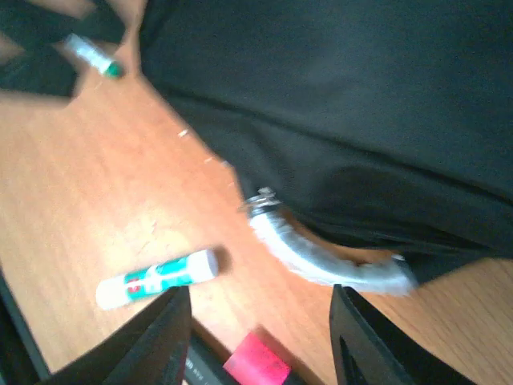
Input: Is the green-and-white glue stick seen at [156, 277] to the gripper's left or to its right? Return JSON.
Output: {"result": "left"}
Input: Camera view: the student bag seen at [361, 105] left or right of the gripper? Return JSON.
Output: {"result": "right"}
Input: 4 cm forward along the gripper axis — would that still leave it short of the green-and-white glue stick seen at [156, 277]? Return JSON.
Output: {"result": true}
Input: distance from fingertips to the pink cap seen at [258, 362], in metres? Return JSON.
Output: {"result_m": 0.112}
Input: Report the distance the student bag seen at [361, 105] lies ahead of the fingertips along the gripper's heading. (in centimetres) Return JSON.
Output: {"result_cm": 6.3}
